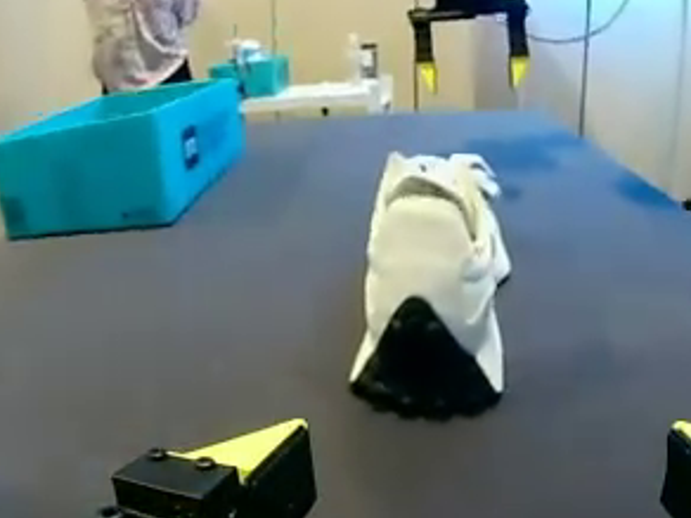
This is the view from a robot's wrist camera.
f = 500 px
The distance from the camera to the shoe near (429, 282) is 25.0 cm.
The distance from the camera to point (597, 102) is 209.4 cm.
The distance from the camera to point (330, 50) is 236.2 cm.
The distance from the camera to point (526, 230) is 49.6 cm.
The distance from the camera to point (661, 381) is 26.7 cm.
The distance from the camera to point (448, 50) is 220.7 cm.
